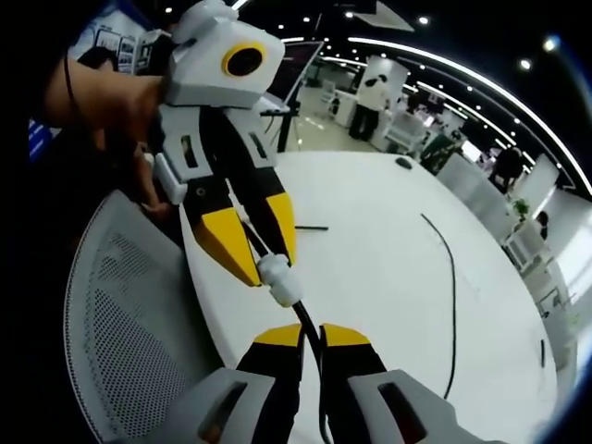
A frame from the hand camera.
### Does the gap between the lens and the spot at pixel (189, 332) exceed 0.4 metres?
no

